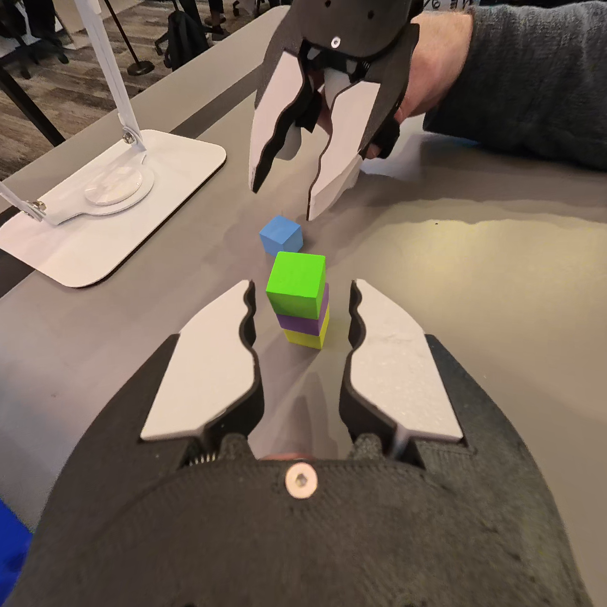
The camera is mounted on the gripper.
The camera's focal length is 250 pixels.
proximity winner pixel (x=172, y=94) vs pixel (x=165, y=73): Pixel (x=172, y=94)
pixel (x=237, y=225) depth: 251 mm
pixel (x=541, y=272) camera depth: 197 mm
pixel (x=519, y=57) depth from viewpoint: 197 mm
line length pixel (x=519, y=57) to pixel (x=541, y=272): 167 mm
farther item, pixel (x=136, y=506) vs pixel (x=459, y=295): Pixel (x=459, y=295)
